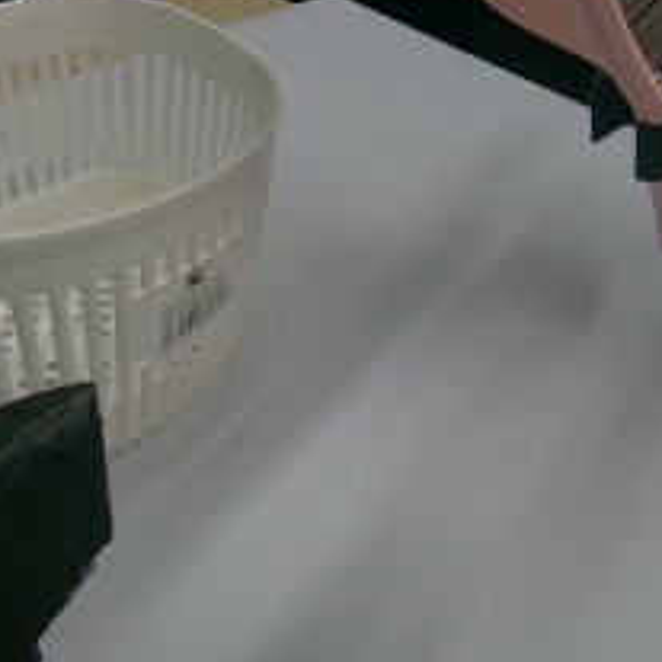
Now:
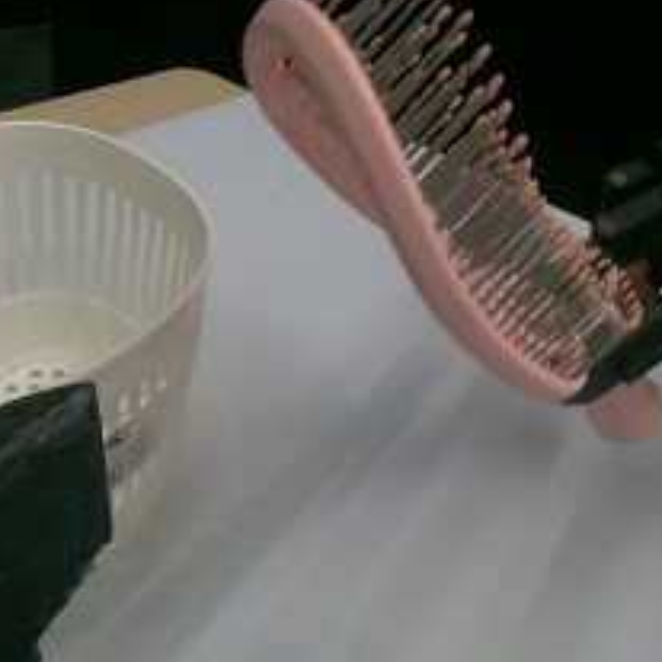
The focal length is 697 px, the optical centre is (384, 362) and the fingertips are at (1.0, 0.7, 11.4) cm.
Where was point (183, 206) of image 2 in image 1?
[251, 70]
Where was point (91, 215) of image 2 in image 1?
[159, 91]
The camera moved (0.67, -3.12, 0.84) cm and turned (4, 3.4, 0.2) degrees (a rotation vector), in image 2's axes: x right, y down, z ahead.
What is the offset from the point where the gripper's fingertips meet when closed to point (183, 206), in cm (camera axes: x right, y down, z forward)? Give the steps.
In image 1: (251, 70)
Lens distortion: small
Corrected for the turn = (251, 70) rotated by (-4, -3.4, -0.2) degrees = (211, 123)
Disparity in y = 123 - 206 = -83 px
Pixels from centre = 123 - 362 = -239 px
Depth = (focal length · move down - pixels from centre · move ahead) / disparity = (697 · (-3.12) - (-239) · 0.84) / (-83) = (-2174.64 - (-200.76)) / (-83) = -1973.88 / (-83) = 23.8 cm
Right of the camera = (x - centre x) · depth / focal length = (183 - 384) · 23.8 / 697 = -6.9 cm
Down from the camera = (y - centre y) · depth / focal length = (206 - 362) · 23.8 / 697 = -5.3 cm
From the fingertips = (right, down, depth) - fingertips = (-6.9, -5.3, 23.8) - (1.0, 0.7, 11.4) = (-7.9, -6.0, 12.4) cm
Between the fingers? no
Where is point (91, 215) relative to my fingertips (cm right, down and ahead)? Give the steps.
In image 1: (159, 91)
Lens distortion: small
Corrected for the turn = (159, 91) rotated by (-4, -3.4, -0.2) degrees = (118, 141)
Disparity in y = 141 - 215 = -74 px
Pixels from centre = 141 - 362 = -221 px
Depth = (focal length · move down - pixels from centre · move ahead) / disparity = (697 · (-3.12) - (-221) · 0.84) / (-74) = (-2174.64 - (-185.64)) / (-74) = -1989 / (-74) = 26.9 cm
Right of the camera = (x - centre x) · depth / focal length = (91 - 384) · 26.9 / 697 = -11.3 cm
Down from the camera = (y - centre y) · depth / focal length = (215 - 362) · 26.9 / 697 = -5.7 cm
From the fingertips = (right, down, depth) - fingertips = (-11.3, -5.7, 26.9) - (1.0, 0.7, 11.4) = (-12.3, -6.4, 15.5) cm
Between the fingers? no
